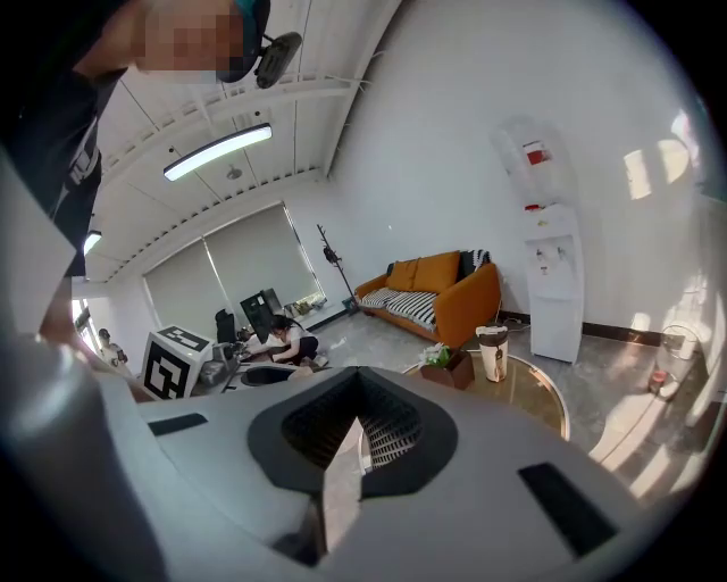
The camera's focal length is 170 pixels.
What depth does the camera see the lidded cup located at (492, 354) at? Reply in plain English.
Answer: 0.38 m.
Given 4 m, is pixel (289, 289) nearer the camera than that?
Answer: Yes
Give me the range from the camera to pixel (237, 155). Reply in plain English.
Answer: The camera is 1.65 m from pixel (237, 155).
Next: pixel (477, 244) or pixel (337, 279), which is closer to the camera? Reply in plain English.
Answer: Pixel (477, 244) is in front.
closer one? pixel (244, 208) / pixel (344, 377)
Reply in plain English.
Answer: Should be pixel (344, 377).
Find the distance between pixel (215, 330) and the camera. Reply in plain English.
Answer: The depth is 2.64 m.
